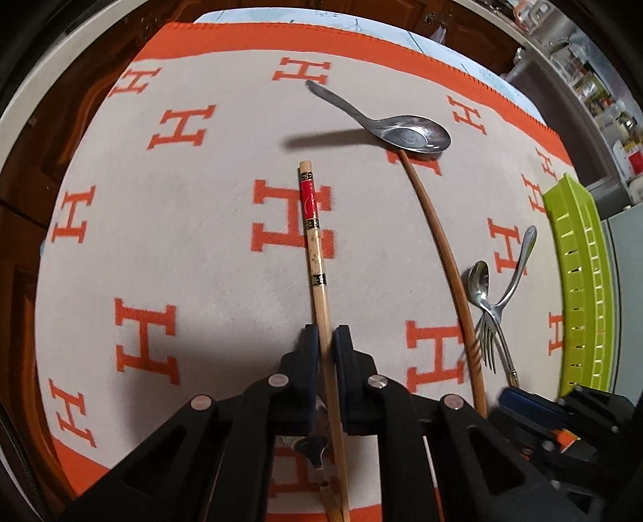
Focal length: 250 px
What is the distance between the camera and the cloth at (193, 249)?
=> ~125 mm
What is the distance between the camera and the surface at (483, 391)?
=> ~133 mm
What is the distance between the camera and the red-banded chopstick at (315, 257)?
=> ~134 mm
